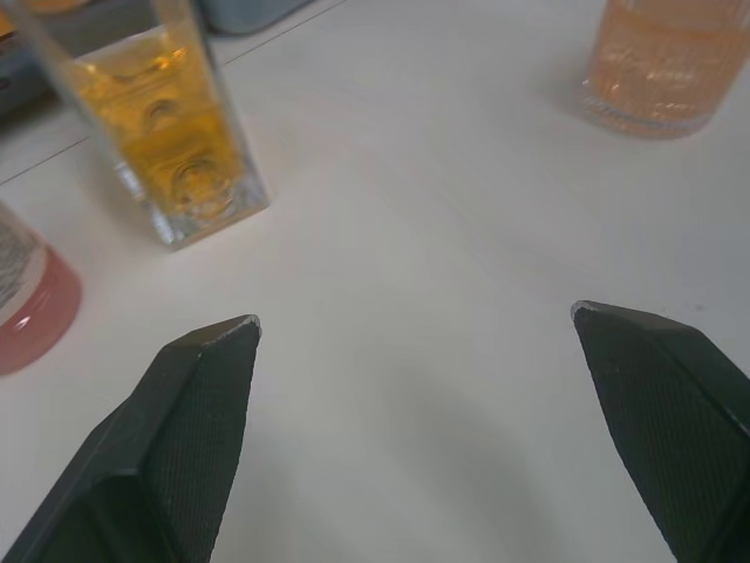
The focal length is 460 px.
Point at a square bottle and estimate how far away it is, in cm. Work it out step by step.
Location: (175, 128)
Edge pixels: (91, 132), (209, 49)
Apparent size = sqrt((209 - 91)^2 + (132 - 49)^2) = 144 px
Actual size: about 5.5 cm
Depth = focal length * actual size / apparent size = 460 * 5.5 / 144 = 17.6 cm
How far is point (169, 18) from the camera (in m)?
0.168
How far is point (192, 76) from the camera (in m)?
0.182
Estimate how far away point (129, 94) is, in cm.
16.9
